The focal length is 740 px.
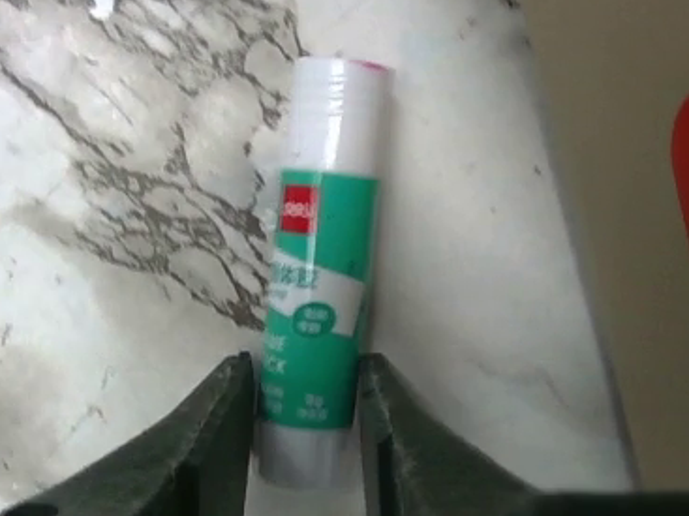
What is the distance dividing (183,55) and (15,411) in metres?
0.080

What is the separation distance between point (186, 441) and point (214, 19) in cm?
8.8

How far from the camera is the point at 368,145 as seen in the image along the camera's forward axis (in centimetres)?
14.1

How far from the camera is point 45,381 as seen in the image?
148 mm

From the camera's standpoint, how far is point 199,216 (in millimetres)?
150

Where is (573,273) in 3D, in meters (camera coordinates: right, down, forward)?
(0.050, 0.003, 0.162)

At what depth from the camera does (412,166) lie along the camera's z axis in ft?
0.510

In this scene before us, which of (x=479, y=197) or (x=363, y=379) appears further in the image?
(x=479, y=197)

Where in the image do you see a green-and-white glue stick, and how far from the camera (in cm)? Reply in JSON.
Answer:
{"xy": [325, 271], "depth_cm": 14.0}

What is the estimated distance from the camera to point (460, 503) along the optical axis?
74 mm

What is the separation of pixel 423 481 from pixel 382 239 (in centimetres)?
7.9

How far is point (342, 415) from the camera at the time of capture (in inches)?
5.75

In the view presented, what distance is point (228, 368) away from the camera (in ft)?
0.442

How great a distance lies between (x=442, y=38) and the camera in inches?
6.08

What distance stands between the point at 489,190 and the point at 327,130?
41 mm

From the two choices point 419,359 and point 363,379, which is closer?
point 363,379

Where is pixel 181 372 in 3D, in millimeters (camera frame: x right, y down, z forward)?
(-34, 24, 152)
